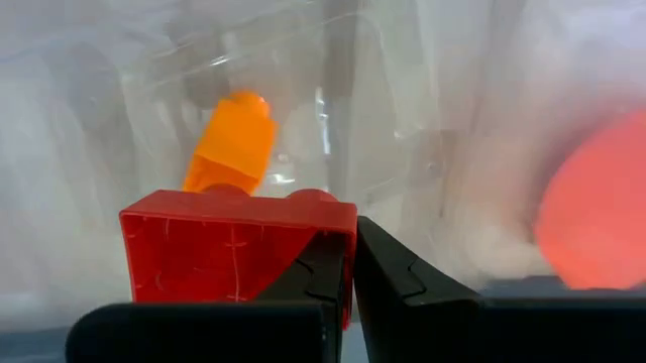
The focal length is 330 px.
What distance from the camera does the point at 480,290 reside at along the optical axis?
29.6 cm

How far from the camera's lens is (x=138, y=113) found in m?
0.189

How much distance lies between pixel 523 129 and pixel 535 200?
0.065 metres

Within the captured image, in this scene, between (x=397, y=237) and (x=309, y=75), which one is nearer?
(x=309, y=75)

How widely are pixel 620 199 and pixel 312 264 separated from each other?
0.210m

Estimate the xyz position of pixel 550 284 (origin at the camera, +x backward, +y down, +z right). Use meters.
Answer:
(-0.307, 0.100, 0.216)

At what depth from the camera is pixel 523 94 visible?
21.8 cm

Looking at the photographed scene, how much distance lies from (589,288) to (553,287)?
0.415 ft

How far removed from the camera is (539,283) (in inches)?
11.98

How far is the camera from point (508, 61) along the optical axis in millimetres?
206

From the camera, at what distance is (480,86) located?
211mm

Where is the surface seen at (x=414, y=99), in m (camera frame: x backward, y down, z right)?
(-0.209, -0.051, 0.059)

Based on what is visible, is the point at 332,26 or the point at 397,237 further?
the point at 397,237

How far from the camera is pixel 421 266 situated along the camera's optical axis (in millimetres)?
71

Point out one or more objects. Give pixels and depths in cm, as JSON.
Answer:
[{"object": "orange brick", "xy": [230, 142], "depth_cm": 14.8}, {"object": "red brick", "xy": [233, 256], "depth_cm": 9.7}]

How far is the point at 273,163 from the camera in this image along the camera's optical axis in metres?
0.214

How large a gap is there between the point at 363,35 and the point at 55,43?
6.44 inches

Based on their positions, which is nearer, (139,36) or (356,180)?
(139,36)
